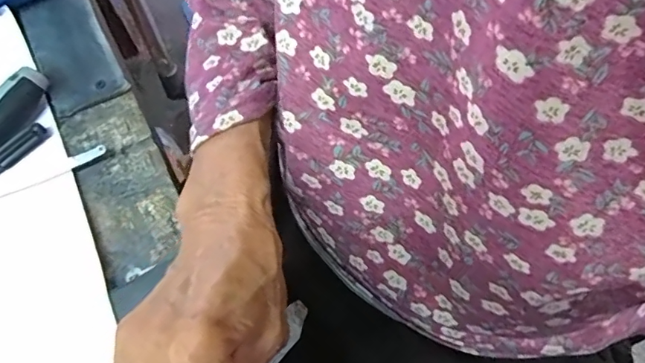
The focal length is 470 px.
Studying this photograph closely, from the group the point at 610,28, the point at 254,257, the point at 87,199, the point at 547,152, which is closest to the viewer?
the point at 610,28

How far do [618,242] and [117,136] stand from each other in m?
0.299

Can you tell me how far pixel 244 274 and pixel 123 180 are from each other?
0.482 feet

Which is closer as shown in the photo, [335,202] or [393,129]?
[393,129]

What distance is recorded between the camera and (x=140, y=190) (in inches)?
11.89

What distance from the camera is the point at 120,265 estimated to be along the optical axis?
0.276 m

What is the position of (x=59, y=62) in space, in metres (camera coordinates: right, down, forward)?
(-0.194, -0.088, 0.351)

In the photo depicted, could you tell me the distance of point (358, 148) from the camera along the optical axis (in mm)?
234

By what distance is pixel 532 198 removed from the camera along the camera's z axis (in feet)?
0.577

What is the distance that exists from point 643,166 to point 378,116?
107mm

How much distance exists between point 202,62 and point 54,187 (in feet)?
0.437

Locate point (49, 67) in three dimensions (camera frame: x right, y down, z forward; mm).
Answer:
(-200, -84, 349)

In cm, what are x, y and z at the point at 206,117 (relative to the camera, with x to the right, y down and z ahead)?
(-6.1, -3.3, 24.7)

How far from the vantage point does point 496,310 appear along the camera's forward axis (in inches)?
9.28

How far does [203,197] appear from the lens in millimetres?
229

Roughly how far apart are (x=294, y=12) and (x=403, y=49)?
0.058m

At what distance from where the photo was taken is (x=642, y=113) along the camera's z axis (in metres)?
0.155

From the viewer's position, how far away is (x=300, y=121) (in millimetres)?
230

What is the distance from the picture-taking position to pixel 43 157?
12.43 inches

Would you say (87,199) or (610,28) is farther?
(87,199)

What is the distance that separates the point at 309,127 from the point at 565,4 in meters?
0.127

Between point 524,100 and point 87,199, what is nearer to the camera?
point 524,100

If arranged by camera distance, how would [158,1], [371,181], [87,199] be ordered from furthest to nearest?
[158,1]
[87,199]
[371,181]
